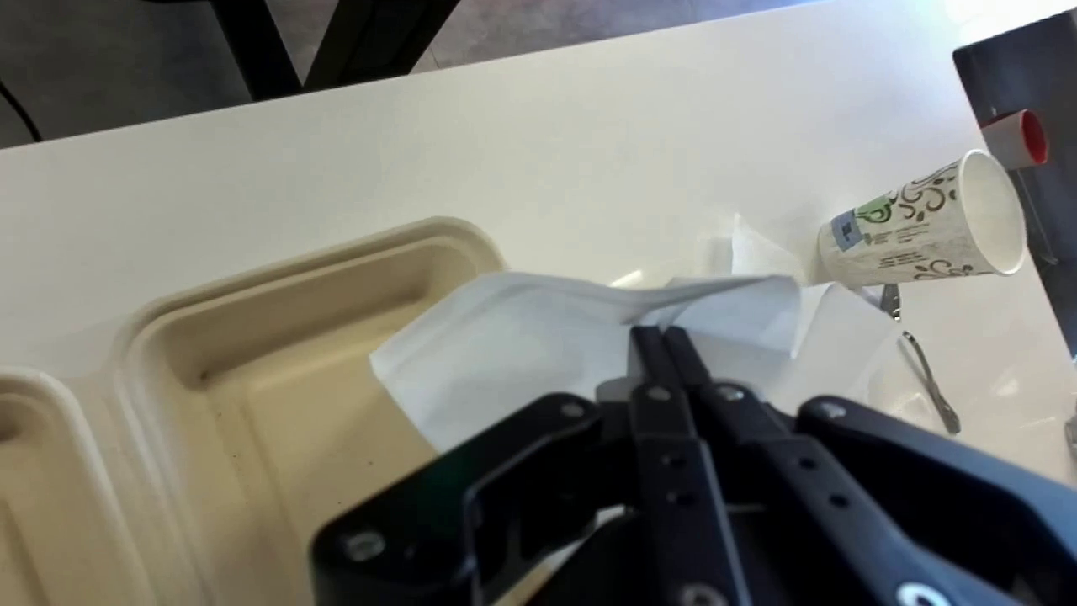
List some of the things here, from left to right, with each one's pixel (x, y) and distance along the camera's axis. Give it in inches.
- beige food tray: [228, 422]; 10.1 in
- metal fork: [889, 303]; 20.8 in
- patterned paper cup: [966, 217]; 15.6 in

